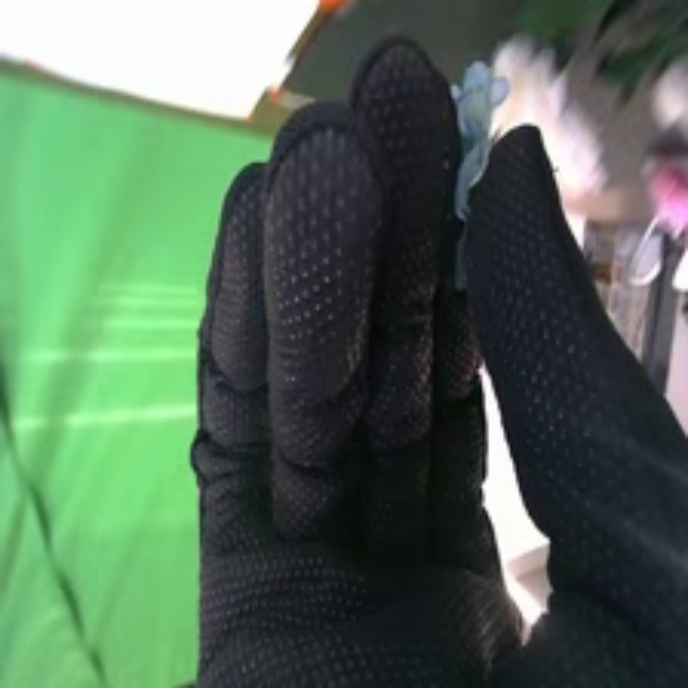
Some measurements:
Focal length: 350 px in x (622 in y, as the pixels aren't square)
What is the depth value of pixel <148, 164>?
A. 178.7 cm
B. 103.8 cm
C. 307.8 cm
B. 103.8 cm
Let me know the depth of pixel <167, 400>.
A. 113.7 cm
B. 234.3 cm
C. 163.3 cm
A. 113.7 cm
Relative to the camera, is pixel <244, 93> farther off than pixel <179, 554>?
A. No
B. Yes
A. No
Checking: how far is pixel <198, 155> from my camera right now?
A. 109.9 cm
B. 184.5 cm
A. 109.9 cm
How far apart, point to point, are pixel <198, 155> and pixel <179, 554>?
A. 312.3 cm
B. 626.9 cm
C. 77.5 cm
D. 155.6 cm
C. 77.5 cm
